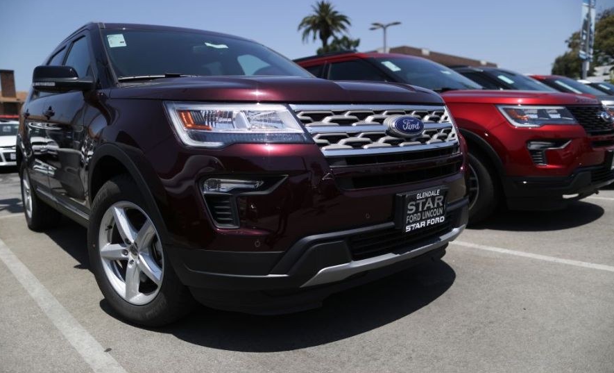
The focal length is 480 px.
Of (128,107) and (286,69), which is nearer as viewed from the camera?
(128,107)

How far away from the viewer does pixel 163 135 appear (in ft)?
7.16

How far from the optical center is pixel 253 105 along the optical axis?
2151mm

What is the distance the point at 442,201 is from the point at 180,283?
4.71ft

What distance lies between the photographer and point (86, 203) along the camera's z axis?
3064mm

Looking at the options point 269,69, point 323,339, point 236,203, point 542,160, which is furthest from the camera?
point 542,160

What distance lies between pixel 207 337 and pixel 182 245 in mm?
616

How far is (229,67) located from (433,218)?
1.80 m

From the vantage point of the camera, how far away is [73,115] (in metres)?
3.17

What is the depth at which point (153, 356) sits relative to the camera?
7.51 ft

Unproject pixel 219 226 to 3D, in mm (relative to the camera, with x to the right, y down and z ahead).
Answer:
(-377, 171, 2076)

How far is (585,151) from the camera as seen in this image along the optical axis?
4.27 m

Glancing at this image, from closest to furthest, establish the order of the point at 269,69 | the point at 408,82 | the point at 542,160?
the point at 269,69 → the point at 542,160 → the point at 408,82

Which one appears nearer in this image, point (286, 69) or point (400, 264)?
point (400, 264)

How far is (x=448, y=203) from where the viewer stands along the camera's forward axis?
2706mm

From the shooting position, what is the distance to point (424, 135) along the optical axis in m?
2.64

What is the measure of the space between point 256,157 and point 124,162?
78cm

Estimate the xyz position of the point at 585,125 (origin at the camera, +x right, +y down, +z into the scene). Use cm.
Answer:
(255, -56, 439)

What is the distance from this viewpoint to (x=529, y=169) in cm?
418

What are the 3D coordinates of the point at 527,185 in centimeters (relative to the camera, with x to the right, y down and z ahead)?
(193, -1, 420)

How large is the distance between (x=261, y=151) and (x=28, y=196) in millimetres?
4059

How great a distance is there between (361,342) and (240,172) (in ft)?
3.49

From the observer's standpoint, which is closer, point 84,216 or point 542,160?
point 84,216
